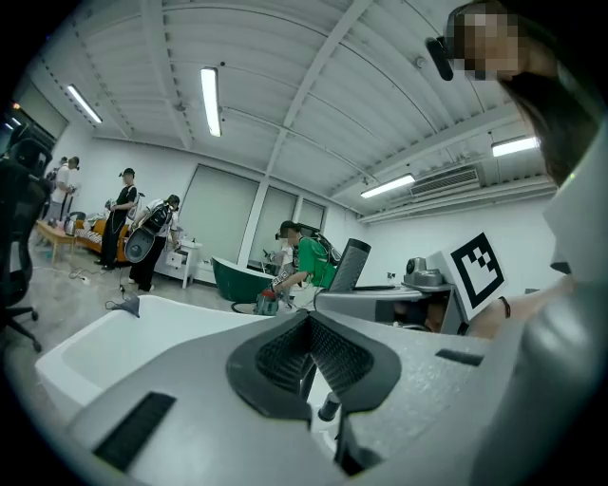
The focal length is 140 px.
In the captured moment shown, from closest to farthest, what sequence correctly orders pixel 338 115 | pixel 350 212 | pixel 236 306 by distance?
pixel 338 115 → pixel 236 306 → pixel 350 212

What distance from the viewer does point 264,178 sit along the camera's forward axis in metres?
3.281

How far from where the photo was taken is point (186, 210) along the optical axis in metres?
2.621

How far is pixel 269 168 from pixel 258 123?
104.7 centimetres

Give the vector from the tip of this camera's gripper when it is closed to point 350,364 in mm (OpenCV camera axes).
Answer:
(23, 32, -30)

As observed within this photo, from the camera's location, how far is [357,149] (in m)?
2.105

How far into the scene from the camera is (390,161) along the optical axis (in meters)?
2.003

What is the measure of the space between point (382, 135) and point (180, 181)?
4071mm

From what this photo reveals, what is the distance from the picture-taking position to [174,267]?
6.599 feet

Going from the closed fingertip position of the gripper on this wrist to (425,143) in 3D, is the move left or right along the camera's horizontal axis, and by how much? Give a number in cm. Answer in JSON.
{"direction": "right", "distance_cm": 166.6}

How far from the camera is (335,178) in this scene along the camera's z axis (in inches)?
122.92

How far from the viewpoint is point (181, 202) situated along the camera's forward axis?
8.373 ft

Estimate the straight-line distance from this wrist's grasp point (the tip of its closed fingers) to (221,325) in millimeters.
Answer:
897

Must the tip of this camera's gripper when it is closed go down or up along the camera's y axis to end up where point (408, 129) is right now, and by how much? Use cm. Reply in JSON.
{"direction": "up", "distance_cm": 160.0}

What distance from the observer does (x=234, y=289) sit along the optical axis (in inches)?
90.62

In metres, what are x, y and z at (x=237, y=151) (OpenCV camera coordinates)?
(-1.479, -2.007, 2.685)

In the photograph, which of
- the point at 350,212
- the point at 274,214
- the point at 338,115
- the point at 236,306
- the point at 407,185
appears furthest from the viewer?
the point at 350,212

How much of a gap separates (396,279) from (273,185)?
12.645 ft

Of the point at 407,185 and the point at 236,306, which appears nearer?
the point at 236,306

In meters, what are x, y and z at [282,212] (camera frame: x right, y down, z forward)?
(-0.569, -0.761, 3.541)

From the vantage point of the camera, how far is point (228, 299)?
2322 mm

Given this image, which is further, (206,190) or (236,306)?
(206,190)

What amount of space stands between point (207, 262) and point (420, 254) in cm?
473.1

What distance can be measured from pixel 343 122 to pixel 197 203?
3.255 m

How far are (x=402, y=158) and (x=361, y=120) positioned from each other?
2.837 feet

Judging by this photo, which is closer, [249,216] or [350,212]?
[249,216]

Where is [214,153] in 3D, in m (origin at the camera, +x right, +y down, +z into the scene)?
(-2.028, -1.991, 2.587)
